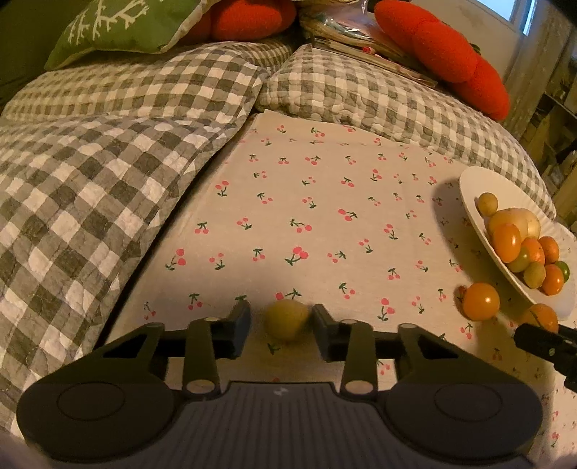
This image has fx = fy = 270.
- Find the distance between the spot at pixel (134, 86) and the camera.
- 24.3 cm.
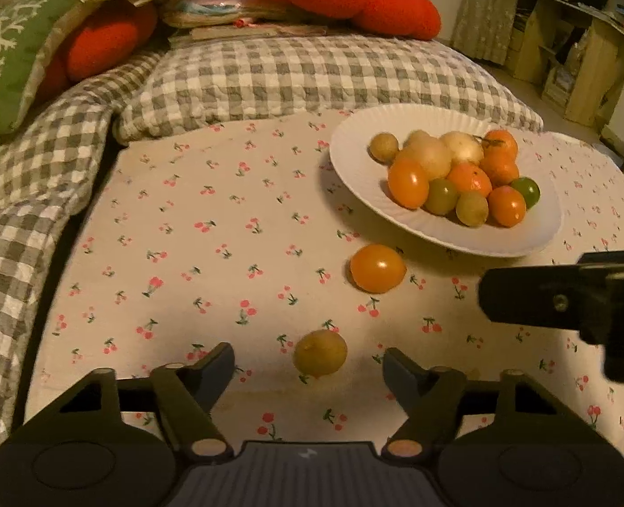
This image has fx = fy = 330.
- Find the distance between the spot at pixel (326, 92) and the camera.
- 36.2 cm.
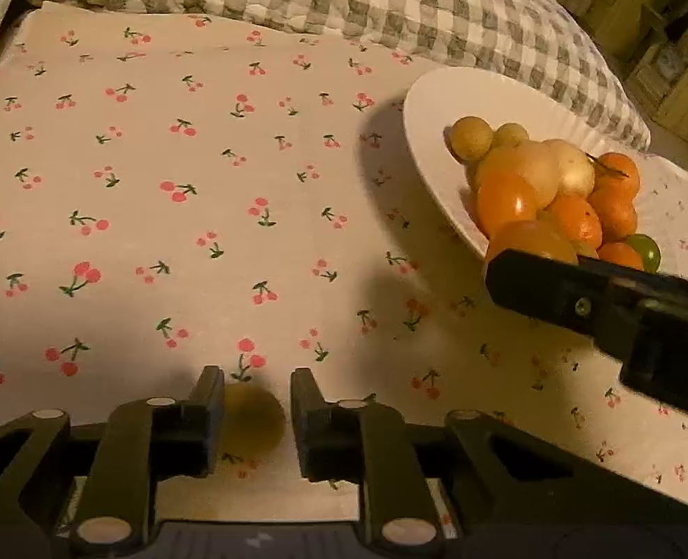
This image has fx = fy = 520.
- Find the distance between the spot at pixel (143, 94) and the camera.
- 25.5 cm.
